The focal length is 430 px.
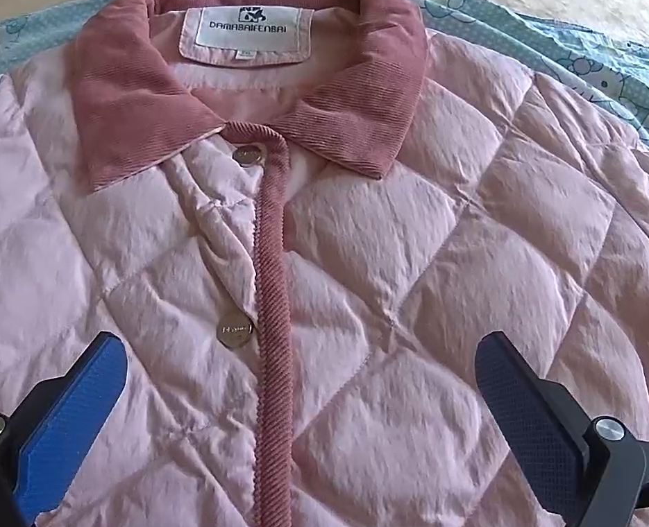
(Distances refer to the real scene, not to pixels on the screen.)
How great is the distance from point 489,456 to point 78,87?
0.287m

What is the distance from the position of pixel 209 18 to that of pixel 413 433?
0.912 feet

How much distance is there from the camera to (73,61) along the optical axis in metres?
0.221

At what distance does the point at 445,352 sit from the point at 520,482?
0.063 m

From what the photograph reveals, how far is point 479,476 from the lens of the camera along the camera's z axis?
0.457 feet

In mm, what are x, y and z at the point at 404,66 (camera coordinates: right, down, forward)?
(48, -112, 225)

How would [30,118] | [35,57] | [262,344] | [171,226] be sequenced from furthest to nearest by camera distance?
[35,57] > [30,118] > [171,226] > [262,344]

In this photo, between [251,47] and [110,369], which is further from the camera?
[251,47]

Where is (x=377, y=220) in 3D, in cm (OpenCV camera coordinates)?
(2.4, -1.9, 19.1)

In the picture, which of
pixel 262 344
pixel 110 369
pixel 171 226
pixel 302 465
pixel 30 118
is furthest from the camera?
pixel 30 118

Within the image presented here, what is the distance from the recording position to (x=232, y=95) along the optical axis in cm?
23.7

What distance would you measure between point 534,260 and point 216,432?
154 millimetres

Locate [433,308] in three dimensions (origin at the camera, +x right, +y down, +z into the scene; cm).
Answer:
(4.5, 1.9, 17.3)

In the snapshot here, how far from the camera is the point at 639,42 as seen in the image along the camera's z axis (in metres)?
0.368

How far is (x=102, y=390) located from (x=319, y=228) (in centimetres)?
11.9

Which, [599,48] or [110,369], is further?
[599,48]

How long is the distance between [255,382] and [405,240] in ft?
0.290

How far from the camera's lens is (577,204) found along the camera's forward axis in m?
0.197

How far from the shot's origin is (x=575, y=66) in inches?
12.03

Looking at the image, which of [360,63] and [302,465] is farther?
[360,63]

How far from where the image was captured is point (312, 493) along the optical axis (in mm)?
136

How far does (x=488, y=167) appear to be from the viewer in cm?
20.8

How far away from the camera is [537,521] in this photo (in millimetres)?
127
